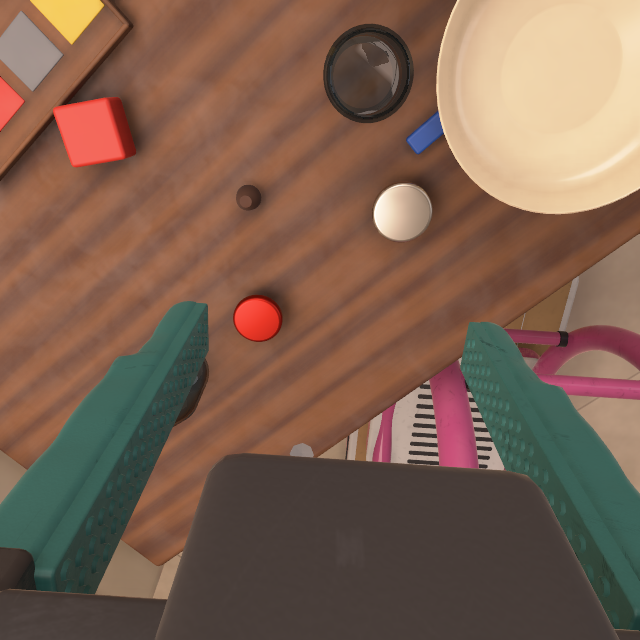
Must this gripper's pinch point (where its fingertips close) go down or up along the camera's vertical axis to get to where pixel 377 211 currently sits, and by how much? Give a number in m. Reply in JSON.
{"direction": "up", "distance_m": 0.112}

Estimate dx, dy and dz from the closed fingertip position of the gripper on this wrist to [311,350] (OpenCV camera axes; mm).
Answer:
(-15, 31, 450)

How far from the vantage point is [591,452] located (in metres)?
0.106

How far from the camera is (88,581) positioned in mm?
86

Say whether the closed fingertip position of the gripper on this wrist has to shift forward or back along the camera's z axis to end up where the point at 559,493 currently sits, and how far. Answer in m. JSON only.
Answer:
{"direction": "back", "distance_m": 0.070}

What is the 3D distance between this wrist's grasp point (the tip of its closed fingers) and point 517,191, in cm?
37.6

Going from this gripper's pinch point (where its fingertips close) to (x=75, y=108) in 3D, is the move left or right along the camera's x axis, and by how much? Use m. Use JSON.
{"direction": "left", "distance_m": 0.228}

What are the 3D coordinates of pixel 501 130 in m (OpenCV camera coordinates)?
(0.164, -0.171, 0.479)

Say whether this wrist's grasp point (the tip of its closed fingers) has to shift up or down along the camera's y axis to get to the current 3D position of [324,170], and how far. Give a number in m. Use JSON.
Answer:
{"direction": "up", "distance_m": 0.156}

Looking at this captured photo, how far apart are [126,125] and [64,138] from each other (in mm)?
58

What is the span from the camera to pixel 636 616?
2.93 inches

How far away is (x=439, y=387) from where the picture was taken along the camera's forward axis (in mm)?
719

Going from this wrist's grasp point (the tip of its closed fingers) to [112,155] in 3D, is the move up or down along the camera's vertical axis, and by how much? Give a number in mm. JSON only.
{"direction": "up", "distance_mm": 160}

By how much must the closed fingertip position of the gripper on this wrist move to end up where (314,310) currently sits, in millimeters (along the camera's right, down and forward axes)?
(-11, -16, 429)

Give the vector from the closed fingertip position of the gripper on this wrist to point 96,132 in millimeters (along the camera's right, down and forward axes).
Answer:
(-213, -179, 323)

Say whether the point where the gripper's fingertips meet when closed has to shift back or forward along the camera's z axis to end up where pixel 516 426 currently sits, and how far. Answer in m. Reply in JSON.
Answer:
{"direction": "back", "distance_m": 0.049}

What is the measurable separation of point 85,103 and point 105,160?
51 millimetres

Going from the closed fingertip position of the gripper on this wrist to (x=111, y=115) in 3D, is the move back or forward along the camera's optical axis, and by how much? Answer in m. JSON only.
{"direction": "forward", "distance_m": 0.318}

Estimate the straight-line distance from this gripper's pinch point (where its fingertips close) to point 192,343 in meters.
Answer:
0.046
